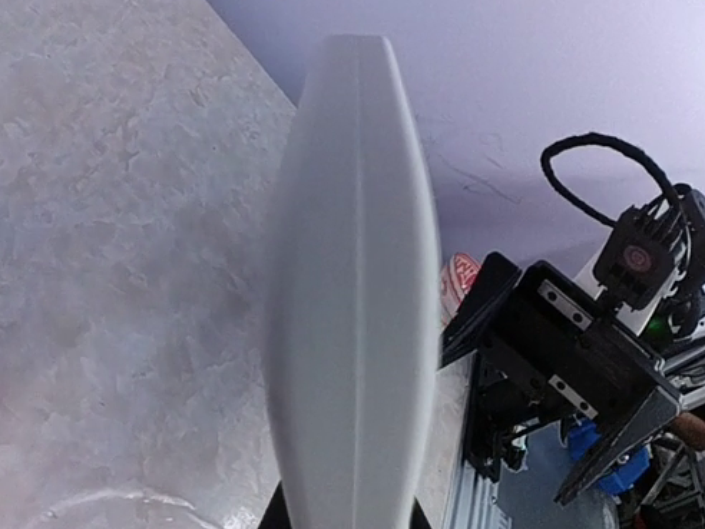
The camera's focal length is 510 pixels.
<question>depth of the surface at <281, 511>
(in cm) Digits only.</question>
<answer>7.4</answer>
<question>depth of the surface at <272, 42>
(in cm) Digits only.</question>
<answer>68.6</answer>
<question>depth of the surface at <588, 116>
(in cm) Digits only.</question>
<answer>62.1</answer>
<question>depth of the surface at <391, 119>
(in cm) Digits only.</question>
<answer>6.3</answer>
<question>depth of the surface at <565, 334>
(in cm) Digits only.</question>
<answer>27.2</answer>
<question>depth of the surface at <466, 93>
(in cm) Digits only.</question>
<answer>65.3</answer>
